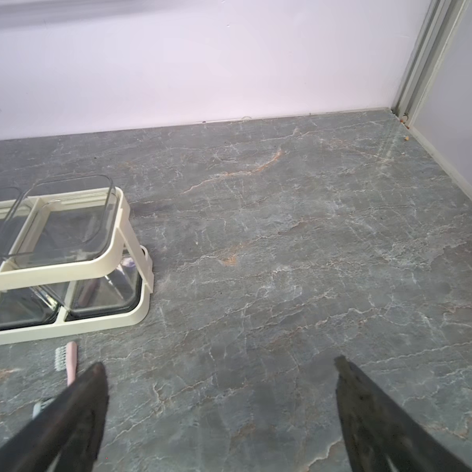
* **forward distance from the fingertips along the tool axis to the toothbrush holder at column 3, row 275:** 9 centimetres
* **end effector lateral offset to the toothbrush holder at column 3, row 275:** 16 centimetres to the left
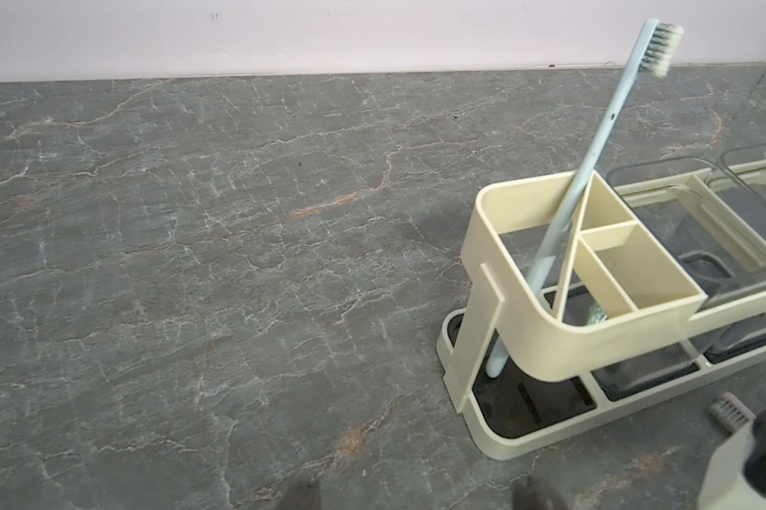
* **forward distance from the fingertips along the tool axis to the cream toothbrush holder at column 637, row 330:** 9 centimetres
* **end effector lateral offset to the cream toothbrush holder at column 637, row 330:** 9 centimetres to the right
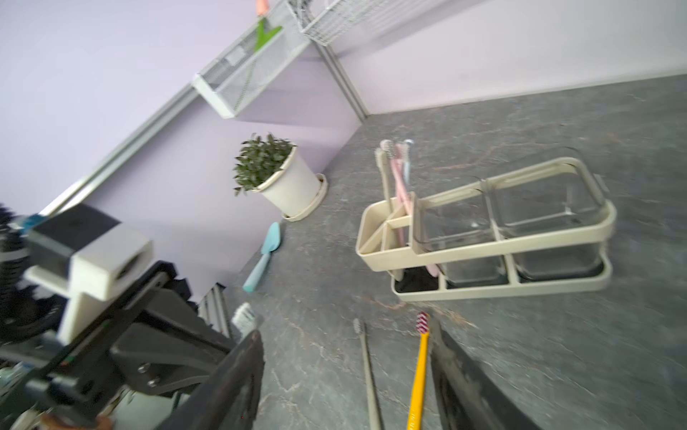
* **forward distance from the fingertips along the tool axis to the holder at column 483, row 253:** 13 centimetres
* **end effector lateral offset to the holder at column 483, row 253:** 13 centimetres to the right
